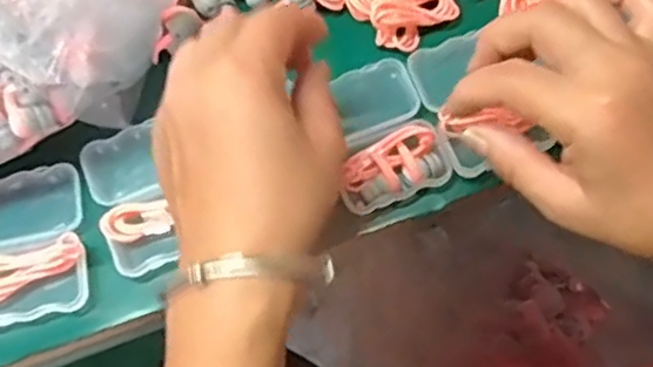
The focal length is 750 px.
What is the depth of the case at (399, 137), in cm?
38.1
